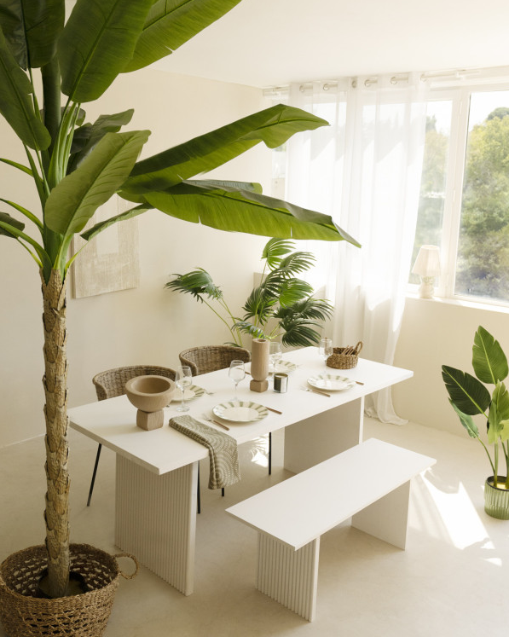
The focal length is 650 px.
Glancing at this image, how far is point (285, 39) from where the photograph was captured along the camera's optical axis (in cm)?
379

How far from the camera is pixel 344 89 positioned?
517cm

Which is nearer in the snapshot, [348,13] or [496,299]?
[348,13]

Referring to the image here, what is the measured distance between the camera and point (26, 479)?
4000mm

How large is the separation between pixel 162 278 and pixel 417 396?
223cm

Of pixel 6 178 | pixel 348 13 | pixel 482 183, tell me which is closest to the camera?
pixel 348 13

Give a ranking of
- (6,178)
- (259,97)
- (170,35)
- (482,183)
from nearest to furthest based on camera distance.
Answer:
(170,35), (6,178), (482,183), (259,97)

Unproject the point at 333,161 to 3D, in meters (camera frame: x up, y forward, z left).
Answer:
(1.29, 5.43, -0.65)

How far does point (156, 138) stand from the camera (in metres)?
4.96

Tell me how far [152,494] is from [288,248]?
259 centimetres

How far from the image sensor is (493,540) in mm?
3558

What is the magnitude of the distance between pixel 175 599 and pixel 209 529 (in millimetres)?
611

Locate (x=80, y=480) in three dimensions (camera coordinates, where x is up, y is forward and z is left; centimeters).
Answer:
(-101, 404, 108)

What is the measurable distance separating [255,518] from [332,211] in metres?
3.26

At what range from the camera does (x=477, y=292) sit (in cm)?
505

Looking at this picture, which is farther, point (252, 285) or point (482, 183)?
point (252, 285)

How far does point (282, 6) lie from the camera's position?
3.07 m

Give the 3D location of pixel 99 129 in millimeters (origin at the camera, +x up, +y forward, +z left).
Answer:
(729, 2514, 598)

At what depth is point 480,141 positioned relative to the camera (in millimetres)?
4858

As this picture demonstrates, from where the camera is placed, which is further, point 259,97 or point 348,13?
point 259,97

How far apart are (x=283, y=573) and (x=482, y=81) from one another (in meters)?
3.62

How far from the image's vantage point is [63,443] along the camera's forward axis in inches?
96.5

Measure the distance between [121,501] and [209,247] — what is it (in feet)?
9.02
